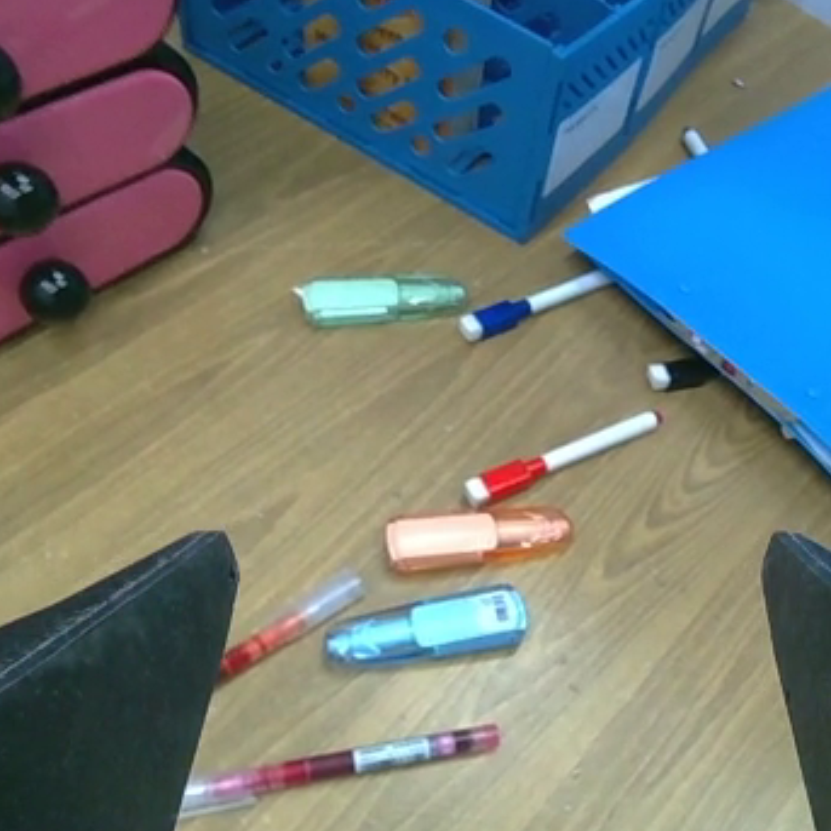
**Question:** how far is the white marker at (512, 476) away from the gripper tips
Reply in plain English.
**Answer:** The fingertips are 11.9 inches from the white marker at (512, 476).

